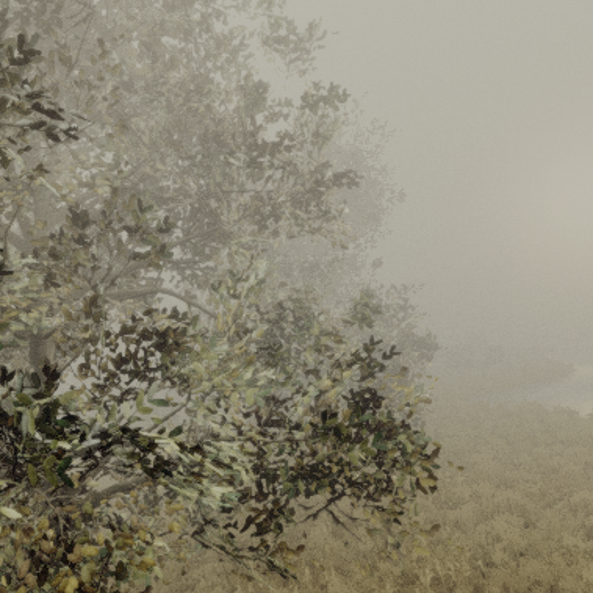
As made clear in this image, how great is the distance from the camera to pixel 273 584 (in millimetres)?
9962

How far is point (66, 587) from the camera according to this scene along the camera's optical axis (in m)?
3.37

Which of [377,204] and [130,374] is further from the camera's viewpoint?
[377,204]

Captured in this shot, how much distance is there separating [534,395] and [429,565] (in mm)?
24906

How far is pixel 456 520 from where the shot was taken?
507 inches

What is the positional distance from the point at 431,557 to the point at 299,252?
16900 mm

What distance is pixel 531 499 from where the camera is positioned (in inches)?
534

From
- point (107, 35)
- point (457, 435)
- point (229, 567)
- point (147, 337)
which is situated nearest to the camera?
point (147, 337)

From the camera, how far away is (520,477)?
51.4 ft

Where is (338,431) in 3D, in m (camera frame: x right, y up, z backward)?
(0.42, -1.53, -6.02)

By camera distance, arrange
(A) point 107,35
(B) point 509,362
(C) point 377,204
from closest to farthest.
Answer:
(A) point 107,35 → (C) point 377,204 → (B) point 509,362

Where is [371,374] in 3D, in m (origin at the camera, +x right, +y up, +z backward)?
(1.11, -1.21, -8.36)

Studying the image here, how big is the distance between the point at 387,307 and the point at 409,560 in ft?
37.0

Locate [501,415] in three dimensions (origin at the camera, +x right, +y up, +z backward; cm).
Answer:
(902, -530, -2495)

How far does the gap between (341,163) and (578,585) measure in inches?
646

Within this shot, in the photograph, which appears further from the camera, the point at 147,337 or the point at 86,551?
the point at 147,337

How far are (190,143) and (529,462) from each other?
46.3 ft

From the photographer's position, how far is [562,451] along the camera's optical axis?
58.5 feet

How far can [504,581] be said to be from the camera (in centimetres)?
942

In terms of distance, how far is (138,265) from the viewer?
32.0 feet

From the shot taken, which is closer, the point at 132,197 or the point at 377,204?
the point at 132,197

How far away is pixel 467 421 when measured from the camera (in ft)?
75.3
